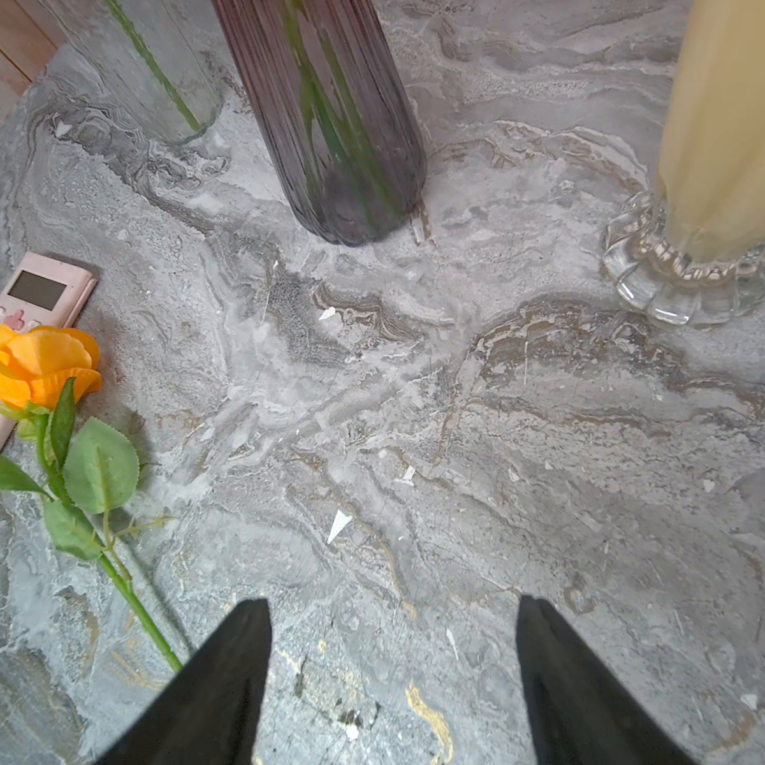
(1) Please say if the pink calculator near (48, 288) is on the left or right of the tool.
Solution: That's left.
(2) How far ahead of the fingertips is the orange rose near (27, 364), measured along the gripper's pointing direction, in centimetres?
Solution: That'd be 19.2 cm.
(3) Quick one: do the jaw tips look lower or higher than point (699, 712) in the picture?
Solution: The jaw tips are higher in the picture.
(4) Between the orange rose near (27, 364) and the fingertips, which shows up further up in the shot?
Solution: The orange rose near (27, 364) is further up in the shot.
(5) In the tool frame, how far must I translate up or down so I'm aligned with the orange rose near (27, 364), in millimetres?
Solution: You'd move 32 mm down.
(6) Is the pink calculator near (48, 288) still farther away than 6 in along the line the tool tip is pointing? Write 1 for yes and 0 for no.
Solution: 1
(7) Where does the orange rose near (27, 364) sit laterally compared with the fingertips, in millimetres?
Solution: For the orange rose near (27, 364): 246 mm left.
